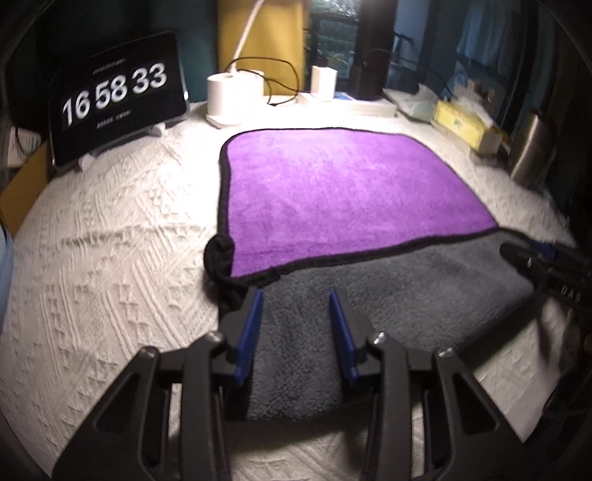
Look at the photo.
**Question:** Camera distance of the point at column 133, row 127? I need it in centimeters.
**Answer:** The point at column 133, row 127 sits about 25.0 cm away.

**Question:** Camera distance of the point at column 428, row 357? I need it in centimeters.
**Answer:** The point at column 428, row 357 sits about 6.3 cm away.

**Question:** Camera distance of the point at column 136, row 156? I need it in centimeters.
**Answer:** The point at column 136, row 156 sits about 22.8 cm away.

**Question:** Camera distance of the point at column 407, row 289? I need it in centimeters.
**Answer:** The point at column 407, row 289 sits about 12.6 cm away.

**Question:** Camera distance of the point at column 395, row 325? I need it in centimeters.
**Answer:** The point at column 395, row 325 sits about 10.7 cm away.

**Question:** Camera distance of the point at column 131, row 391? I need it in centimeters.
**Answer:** The point at column 131, row 391 sits about 4.5 cm away.

